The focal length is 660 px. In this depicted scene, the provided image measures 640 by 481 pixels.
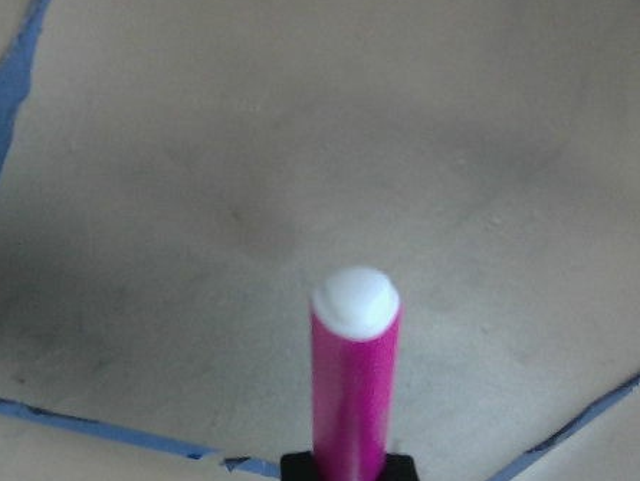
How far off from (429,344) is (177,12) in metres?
0.14

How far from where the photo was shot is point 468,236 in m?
0.20

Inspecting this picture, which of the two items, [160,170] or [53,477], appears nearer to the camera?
[160,170]

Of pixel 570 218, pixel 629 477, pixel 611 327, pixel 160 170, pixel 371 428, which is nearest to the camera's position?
pixel 371 428

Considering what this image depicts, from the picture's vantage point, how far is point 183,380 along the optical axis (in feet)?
0.76

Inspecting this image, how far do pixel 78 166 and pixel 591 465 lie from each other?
0.25m

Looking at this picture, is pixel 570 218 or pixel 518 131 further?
pixel 570 218

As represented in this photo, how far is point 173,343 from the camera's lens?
219 millimetres

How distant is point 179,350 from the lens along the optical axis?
221 millimetres

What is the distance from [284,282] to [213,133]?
0.06 meters

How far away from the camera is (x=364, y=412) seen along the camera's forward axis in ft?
0.39

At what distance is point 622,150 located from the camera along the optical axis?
0.609 ft

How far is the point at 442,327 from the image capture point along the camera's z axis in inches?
8.91

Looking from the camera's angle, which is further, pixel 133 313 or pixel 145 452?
pixel 145 452

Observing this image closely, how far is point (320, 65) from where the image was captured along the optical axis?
0.527 feet

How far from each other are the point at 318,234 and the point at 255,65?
55 mm

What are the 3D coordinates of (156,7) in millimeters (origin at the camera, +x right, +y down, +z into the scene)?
(-36, -52, 148)

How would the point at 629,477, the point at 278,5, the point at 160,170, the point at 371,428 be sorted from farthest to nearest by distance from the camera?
1. the point at 629,477
2. the point at 160,170
3. the point at 278,5
4. the point at 371,428

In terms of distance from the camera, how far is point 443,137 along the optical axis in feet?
0.58

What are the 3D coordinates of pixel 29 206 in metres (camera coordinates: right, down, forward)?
(-0.079, -0.009, 0.178)

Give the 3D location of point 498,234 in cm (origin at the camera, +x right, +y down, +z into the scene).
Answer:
(5.4, -0.2, 20.2)

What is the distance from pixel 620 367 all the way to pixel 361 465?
0.16m

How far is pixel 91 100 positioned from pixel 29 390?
4.66 inches
